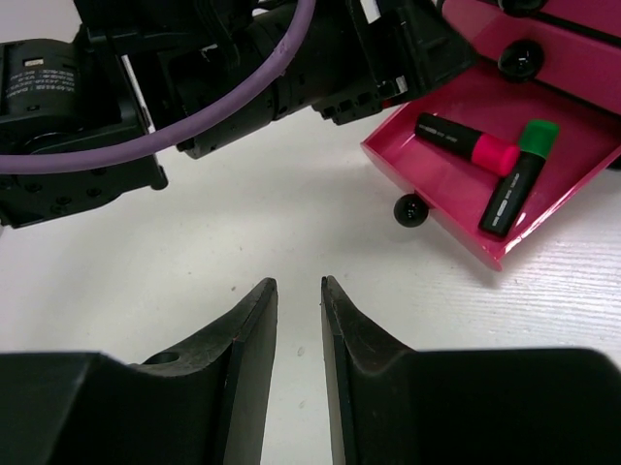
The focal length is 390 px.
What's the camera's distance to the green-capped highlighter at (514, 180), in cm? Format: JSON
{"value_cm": 31.2}
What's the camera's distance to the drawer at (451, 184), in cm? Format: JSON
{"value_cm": 35.3}
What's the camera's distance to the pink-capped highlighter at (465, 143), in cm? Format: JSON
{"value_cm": 33.5}
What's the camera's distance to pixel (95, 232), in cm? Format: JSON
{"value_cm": 55.5}
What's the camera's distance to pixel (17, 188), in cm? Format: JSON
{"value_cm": 15.5}
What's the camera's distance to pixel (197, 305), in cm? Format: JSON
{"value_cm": 42.7}
